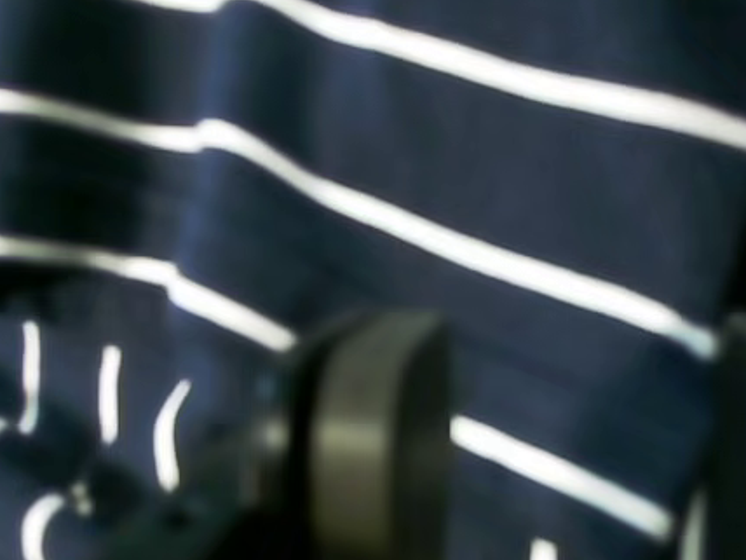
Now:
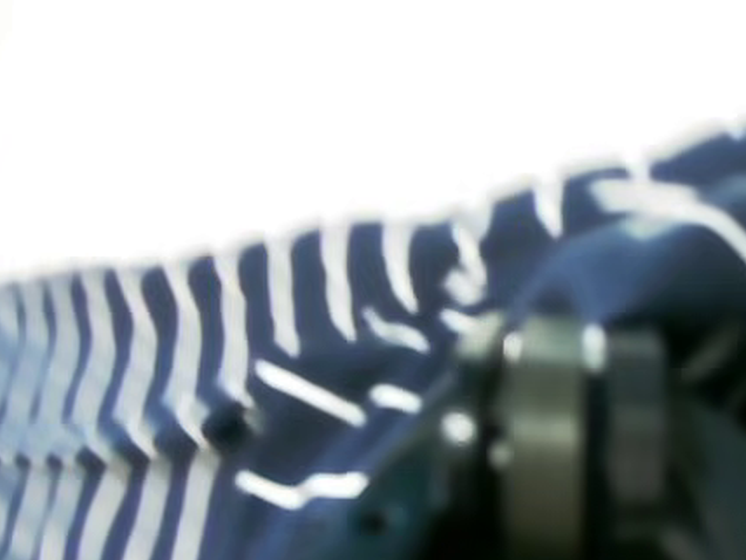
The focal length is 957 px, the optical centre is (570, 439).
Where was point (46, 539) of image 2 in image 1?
out of view
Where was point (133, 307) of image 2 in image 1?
out of view
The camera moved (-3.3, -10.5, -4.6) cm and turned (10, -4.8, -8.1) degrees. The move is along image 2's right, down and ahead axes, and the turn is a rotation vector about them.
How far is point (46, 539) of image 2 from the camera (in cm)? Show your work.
Match in image 1: out of view, so can't triangulate
Estimated depth ≈ 37.1 cm
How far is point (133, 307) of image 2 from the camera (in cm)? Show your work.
Match in image 1: out of view, so can't triangulate
Estimated depth ≈ 37.5 cm
